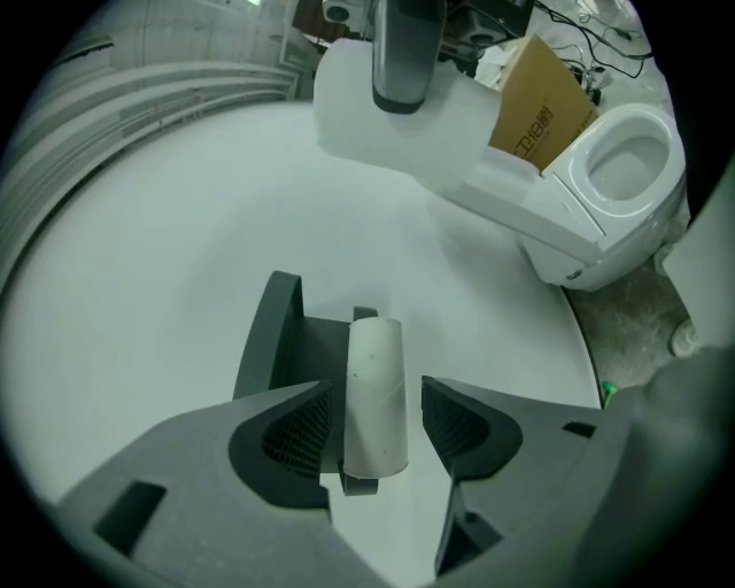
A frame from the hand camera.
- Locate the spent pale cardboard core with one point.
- (376,392)
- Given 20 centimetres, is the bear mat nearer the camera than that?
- no bear mat visible
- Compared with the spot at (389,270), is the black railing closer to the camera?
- not visible
